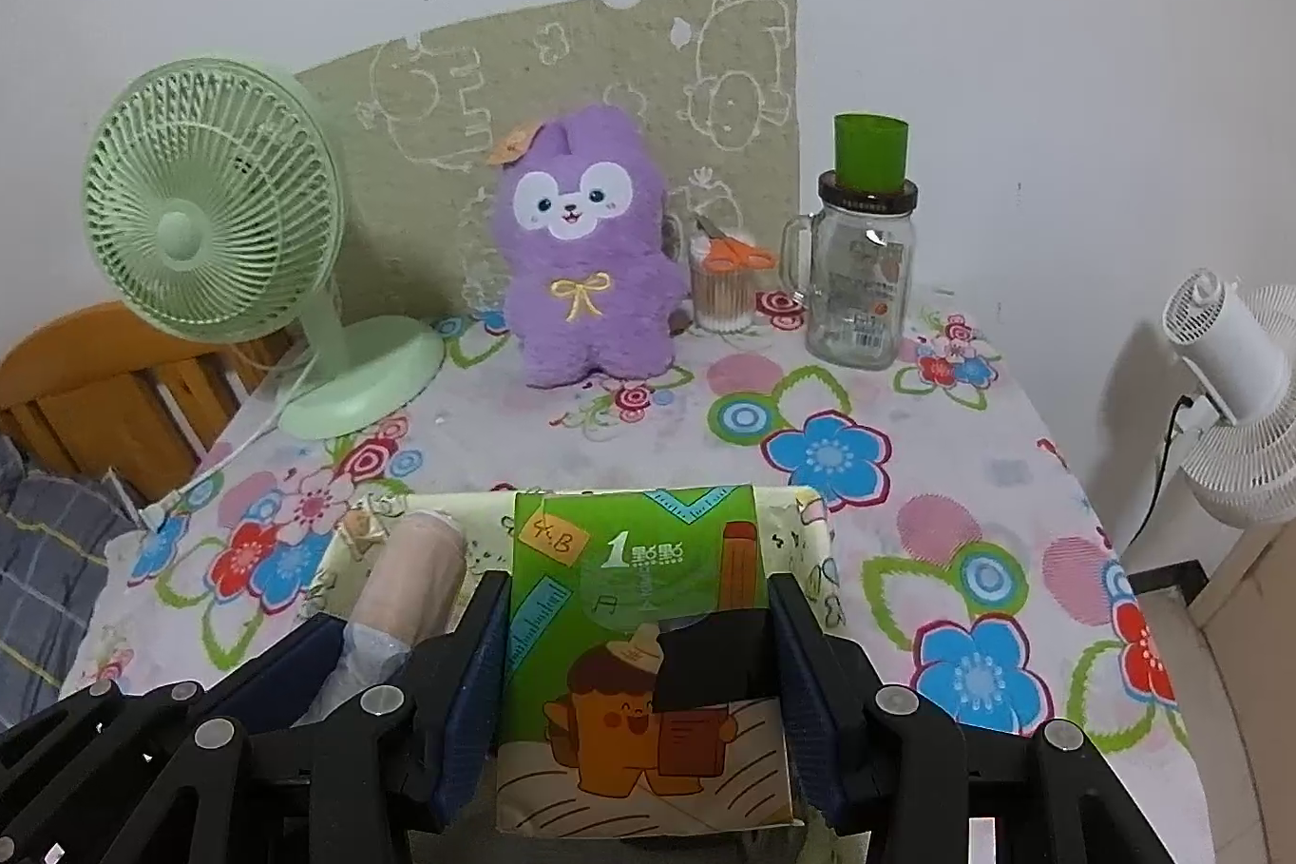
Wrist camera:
How much is the width of the purple plush toy, in mm? Leave out the unit.
Answer:
120
What's the camera depth reading for the green lid, in mm? Leave out the unit.
Answer:
329
hey which is further back, the purple plush toy or the green desk fan
Answer:
purple plush toy
Looking at this photo, is the green tissue pack or the flowered tablecloth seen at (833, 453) farther from where the picture was taken?
Answer:
flowered tablecloth
